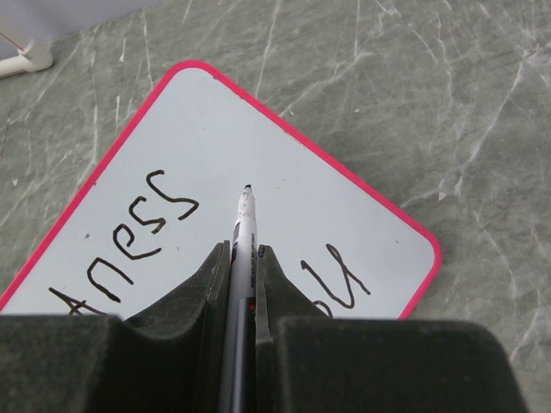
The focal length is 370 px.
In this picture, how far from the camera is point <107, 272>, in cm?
28.1 cm
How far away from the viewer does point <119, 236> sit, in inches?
11.1 in
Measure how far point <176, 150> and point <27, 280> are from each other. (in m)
0.148 m
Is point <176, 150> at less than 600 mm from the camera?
Yes
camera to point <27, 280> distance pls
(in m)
0.271 m
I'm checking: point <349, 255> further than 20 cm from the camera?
Yes
